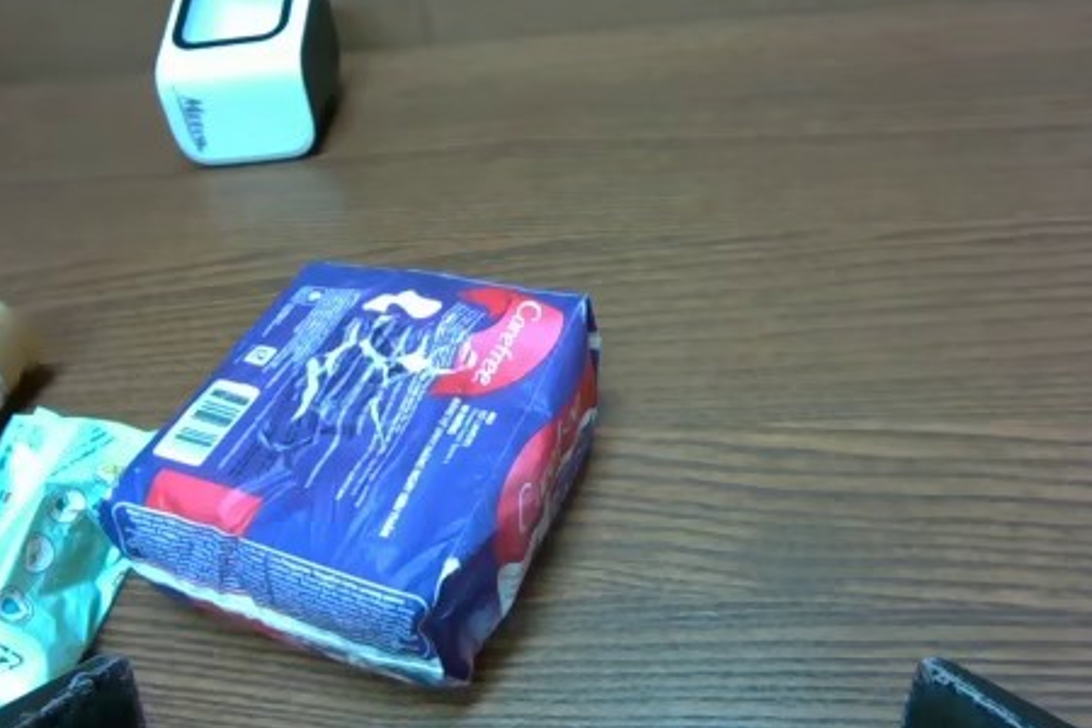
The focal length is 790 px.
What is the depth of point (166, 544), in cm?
22.9
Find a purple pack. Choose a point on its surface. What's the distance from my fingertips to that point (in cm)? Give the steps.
Where the fingertips would meet: pixel (515, 700), depth ≈ 9.5 cm
Purple pack: pixel (338, 501), depth ≈ 21.6 cm
Forward = object depth - fingertip depth = 21.6 - 9.5 = 12.1 cm
Right of the fingertips ≈ -4.9 cm
Down from the fingertips ≈ -1.0 cm
Distance = √(forward² + right² + down²) = √(12.1² + (-4.9)² + (-1.0)²) = 13.1 cm
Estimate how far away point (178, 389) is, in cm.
34.5
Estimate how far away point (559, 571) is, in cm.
25.7
